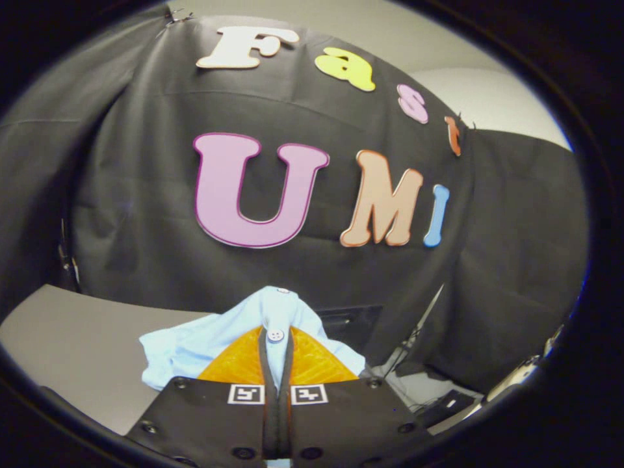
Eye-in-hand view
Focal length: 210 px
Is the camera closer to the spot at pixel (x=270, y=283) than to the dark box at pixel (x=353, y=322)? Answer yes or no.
No.

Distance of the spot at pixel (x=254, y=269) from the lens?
The camera is separated from the spot at pixel (x=254, y=269) by 54 cm.

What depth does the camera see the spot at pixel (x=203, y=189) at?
From the viewpoint of this photo, the spot at pixel (x=203, y=189) is 44 cm away.

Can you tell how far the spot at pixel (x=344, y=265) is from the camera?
The camera sees the spot at pixel (x=344, y=265) at a depth of 64 cm.

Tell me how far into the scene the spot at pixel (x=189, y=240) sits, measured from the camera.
Measured from the camera, the spot at pixel (x=189, y=240) is 46 cm away.

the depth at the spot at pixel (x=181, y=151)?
The distance from the camera to the spot at pixel (x=181, y=151) is 40 cm.

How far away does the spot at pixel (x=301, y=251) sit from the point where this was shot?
The scene depth at the spot at pixel (x=301, y=251) is 57 cm.

